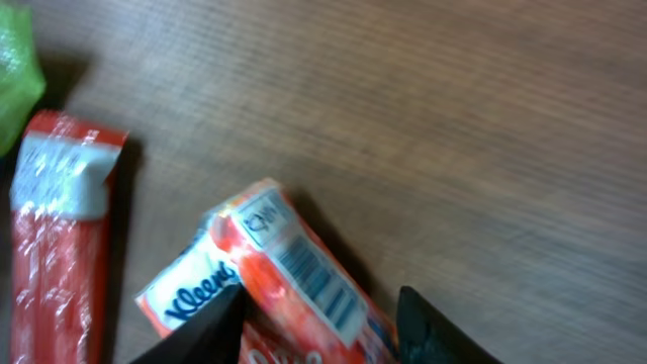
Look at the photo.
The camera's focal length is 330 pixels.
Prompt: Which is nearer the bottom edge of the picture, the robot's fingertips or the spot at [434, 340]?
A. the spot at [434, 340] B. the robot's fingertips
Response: A.

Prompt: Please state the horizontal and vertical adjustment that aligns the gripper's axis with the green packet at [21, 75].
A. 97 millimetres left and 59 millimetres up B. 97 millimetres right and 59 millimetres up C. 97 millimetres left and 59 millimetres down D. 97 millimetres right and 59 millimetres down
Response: A.

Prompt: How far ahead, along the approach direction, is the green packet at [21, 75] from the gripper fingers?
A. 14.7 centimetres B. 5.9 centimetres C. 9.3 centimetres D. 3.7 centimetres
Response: D.

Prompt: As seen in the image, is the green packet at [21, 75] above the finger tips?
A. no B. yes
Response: B.

